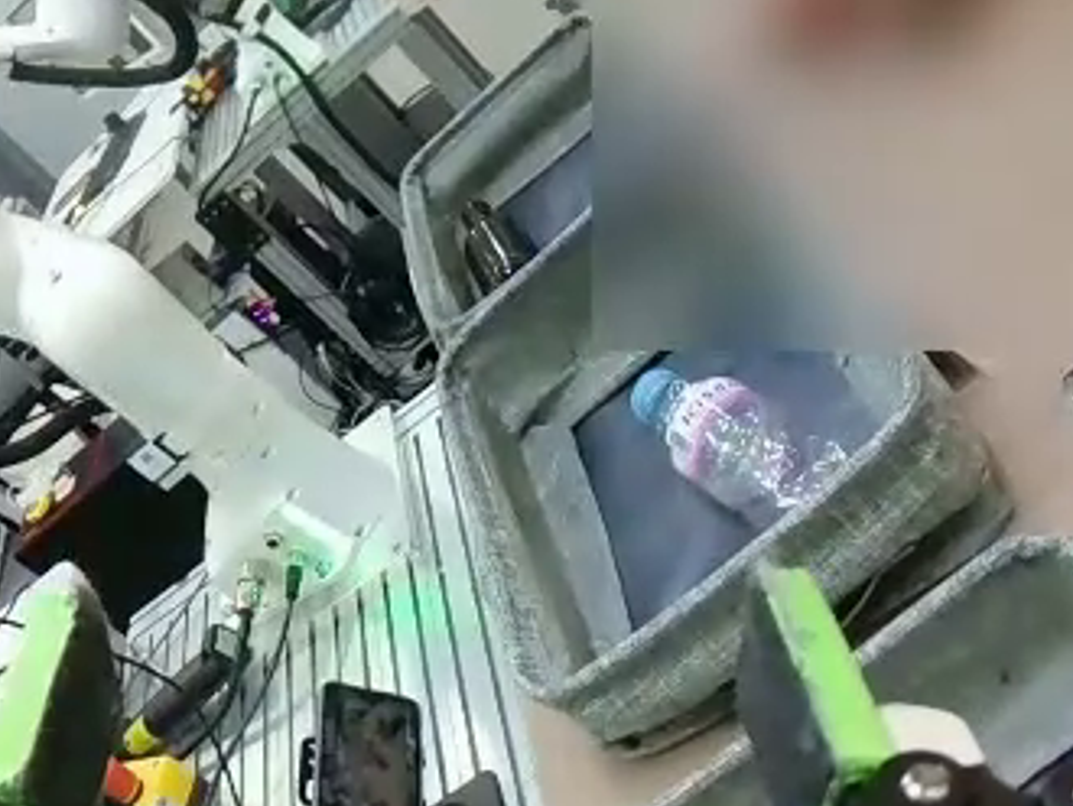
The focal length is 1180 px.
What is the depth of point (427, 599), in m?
0.969
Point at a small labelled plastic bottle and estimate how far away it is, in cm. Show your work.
Location: (729, 440)
Opposite edges: (699, 485), (758, 395)
Apparent span = sqrt((758 - 699)^2 + (485 - 395)^2) = 108 px
Real span: about 5.8 cm
Distance = focal length * real span / apparent span = 1180 * 5.8 / 108 = 63.4 cm
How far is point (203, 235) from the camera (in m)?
2.625
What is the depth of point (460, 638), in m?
0.908
